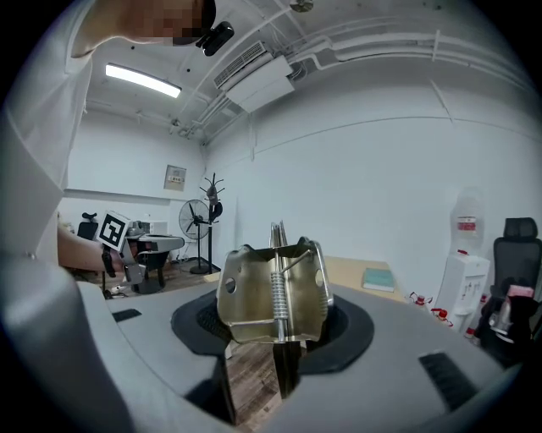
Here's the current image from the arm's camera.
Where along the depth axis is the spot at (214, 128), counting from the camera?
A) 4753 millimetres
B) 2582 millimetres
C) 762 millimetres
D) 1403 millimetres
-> B
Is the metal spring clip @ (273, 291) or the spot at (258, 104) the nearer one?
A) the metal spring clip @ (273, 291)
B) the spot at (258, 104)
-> A
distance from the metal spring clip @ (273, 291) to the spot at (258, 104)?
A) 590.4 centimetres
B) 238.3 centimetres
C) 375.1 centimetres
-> B
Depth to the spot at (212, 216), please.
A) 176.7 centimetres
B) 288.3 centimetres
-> A
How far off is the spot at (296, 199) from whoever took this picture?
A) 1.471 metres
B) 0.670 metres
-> A
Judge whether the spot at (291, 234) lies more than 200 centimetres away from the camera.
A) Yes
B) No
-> B
